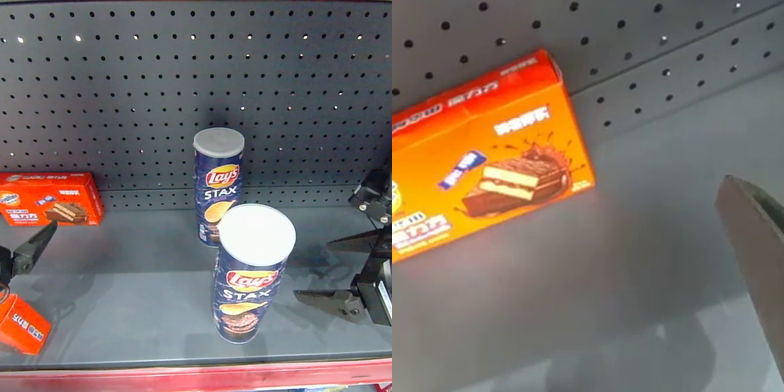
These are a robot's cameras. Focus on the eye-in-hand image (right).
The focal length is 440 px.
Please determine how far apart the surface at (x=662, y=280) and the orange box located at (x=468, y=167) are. 14.3 cm
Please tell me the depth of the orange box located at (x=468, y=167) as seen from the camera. 28.8 cm
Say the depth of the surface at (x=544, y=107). 27.2 cm
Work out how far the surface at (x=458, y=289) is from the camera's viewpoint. 31.0 cm
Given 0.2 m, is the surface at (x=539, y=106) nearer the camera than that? no
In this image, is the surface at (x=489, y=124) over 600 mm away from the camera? no
